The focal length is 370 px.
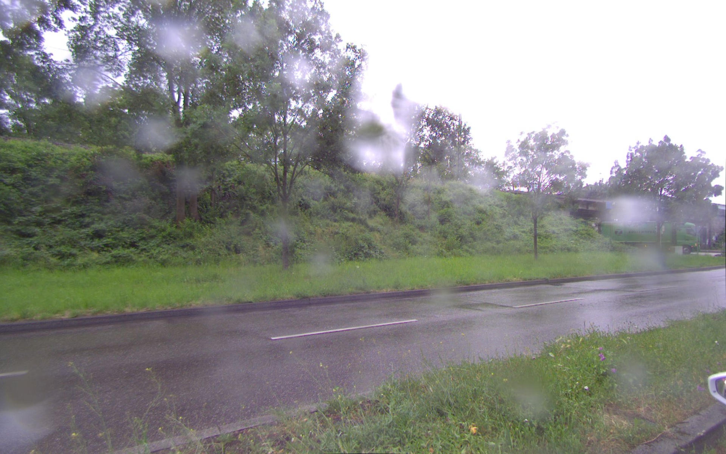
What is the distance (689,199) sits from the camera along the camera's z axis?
2578cm

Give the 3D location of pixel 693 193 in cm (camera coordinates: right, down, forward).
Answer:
(2306, -247, 2618)

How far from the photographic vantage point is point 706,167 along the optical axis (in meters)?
26.3

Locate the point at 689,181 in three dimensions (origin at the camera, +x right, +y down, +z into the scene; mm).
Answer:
(25837, -3730, 29724)

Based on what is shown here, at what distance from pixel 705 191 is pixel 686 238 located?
23.6 m

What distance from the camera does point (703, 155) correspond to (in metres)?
26.0

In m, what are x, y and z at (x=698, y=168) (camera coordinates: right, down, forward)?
(24.07, -4.29, 26.95)

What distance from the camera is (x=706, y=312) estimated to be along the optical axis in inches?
252

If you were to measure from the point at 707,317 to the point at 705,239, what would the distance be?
273 feet

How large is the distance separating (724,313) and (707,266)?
2367 cm

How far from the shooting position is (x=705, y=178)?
26513 millimetres

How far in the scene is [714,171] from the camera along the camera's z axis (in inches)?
1036

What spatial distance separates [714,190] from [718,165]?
85.6 inches

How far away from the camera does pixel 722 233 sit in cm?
6796

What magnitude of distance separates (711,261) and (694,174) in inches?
237

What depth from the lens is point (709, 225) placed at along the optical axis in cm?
6786

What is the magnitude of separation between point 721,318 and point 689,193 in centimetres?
3141

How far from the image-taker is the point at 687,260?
2270 centimetres
